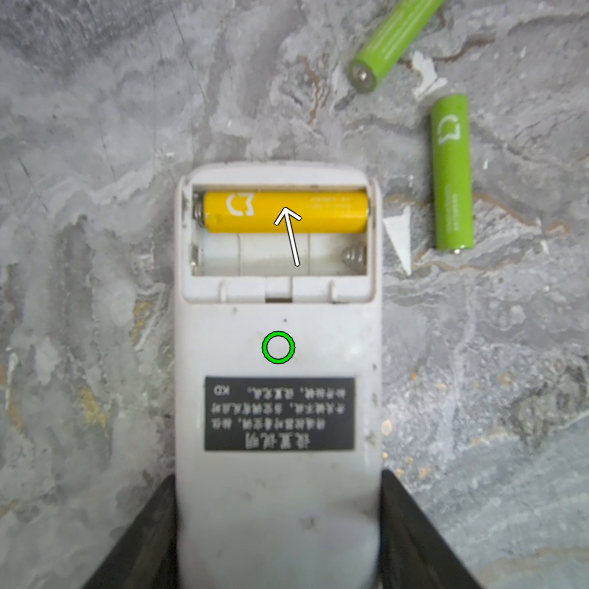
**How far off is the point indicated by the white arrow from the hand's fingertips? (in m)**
0.07

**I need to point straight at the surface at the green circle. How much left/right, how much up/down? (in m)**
0.00 to the right / 0.04 up

